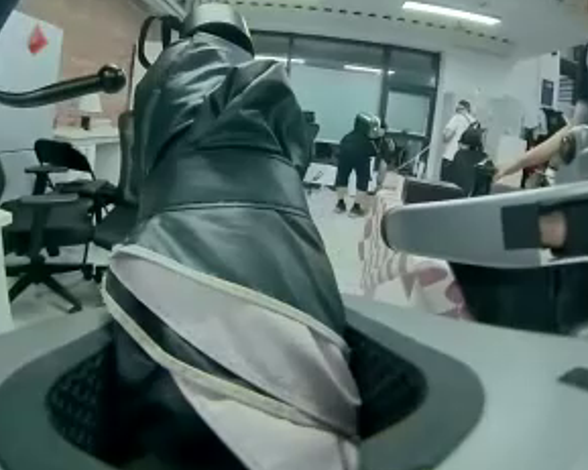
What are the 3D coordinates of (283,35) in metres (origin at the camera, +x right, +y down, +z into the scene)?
(-0.055, -3.122, 4.210)

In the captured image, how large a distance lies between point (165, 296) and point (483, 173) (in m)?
1.297

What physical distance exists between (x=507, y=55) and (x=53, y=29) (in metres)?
6.197

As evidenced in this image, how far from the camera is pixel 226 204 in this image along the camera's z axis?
0.300 ft

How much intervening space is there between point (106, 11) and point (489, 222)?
12.542 ft

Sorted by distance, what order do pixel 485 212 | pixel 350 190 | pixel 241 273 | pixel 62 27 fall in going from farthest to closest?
1. pixel 350 190
2. pixel 62 27
3. pixel 485 212
4. pixel 241 273

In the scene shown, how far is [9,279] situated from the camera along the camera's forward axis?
129.5cm

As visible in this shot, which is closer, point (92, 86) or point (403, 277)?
point (92, 86)

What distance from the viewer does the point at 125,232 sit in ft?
4.247

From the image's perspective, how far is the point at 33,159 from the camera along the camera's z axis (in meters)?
1.432

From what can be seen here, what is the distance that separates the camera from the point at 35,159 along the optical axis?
1.445 metres

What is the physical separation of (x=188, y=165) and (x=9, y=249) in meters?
1.461

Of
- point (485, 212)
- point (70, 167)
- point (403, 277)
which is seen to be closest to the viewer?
point (485, 212)

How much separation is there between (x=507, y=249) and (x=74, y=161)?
72.79 inches

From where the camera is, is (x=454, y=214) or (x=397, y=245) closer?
(x=454, y=214)

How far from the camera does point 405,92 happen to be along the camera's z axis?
4593 millimetres

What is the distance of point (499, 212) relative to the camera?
0.426 ft

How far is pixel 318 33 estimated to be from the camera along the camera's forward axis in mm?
4121

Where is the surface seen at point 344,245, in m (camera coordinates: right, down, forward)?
(0.449, 0.095, 2.820)

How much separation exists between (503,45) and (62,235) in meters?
6.258

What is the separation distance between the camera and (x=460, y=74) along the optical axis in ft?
14.261

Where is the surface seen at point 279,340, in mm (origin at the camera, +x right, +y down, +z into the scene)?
(-3, 24, 71)
